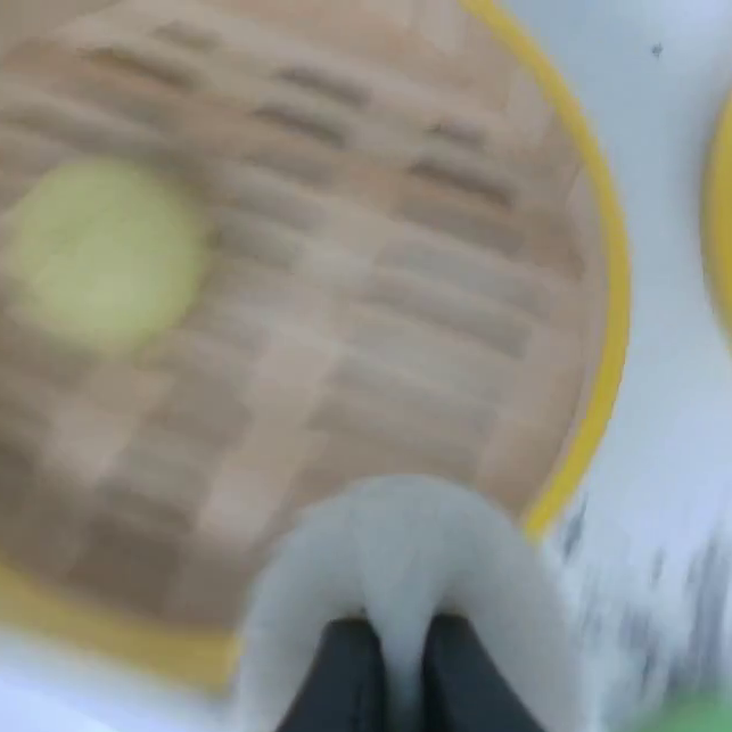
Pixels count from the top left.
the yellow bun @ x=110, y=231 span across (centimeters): 6.3
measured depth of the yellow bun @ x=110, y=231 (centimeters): 32.9
